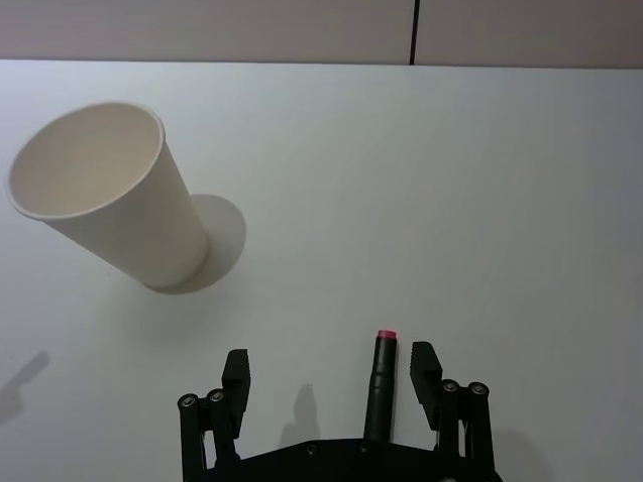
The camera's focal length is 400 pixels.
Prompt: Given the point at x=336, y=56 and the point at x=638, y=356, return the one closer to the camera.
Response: Going with the point at x=638, y=356.

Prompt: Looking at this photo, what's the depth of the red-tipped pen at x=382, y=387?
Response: Somewhere near 23.4 centimetres.

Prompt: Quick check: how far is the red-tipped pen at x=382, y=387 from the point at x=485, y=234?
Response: Just about 14.0 centimetres.

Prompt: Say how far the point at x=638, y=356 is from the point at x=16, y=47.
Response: Close to 66.0 centimetres.

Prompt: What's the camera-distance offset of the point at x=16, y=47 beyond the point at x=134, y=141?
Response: by 19.5 centimetres

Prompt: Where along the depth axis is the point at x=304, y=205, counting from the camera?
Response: The depth is 32.7 centimetres.

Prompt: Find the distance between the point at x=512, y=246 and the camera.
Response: Depth: 28.9 centimetres.

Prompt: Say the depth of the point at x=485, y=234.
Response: Looks like 29.6 centimetres.

